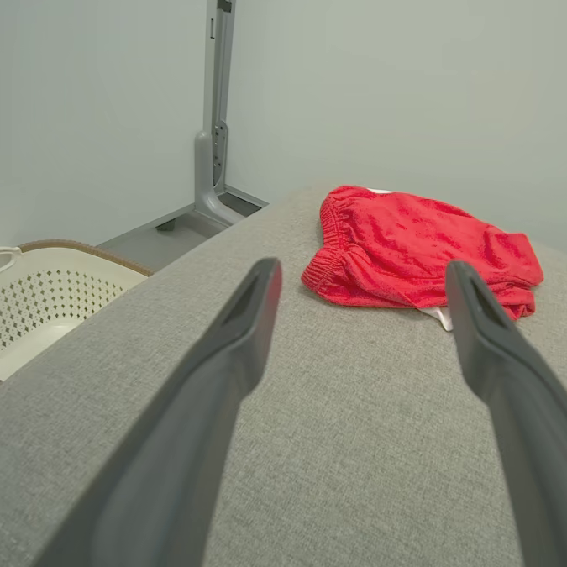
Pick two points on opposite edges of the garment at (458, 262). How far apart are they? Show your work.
Physical span ≈ 20.2 cm
Endpoints: (322, 241), (542, 275)
Span in pixels = √((542 - 322)² + (275 - 241)²) = 223 px
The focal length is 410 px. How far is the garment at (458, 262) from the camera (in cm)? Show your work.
Distance from the camera = focal length × physical span / span in pixels = 410 × 20.2 / 223 = 37.1 cm
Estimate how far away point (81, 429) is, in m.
0.216
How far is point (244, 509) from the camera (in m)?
0.196
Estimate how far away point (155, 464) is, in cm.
5.9
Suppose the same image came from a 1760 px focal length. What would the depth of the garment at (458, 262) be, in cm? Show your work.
Distance from the camera = focal length × physical span / span in pixels = 1760 × 20.2 / 223 = 159.4 cm
